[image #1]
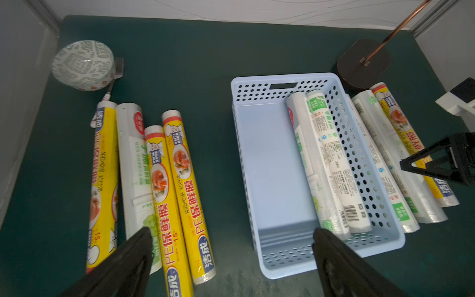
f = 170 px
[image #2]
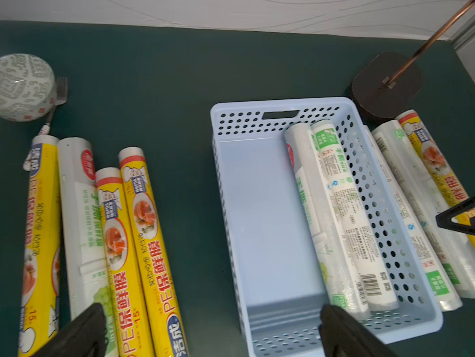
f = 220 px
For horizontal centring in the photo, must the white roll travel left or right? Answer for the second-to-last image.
left

